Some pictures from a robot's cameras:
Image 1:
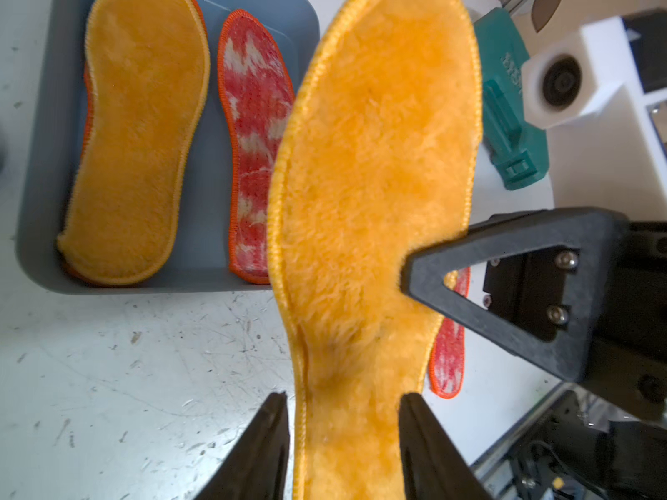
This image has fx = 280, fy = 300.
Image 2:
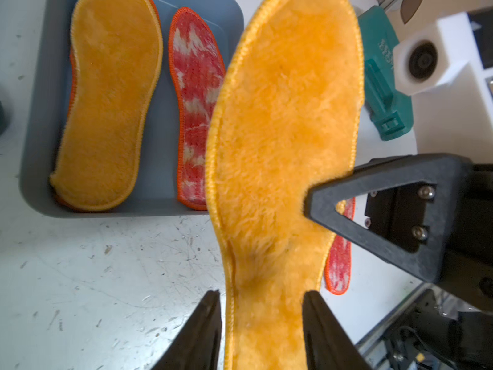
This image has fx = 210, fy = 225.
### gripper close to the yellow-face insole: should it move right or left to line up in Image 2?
left

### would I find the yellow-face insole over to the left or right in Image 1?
left

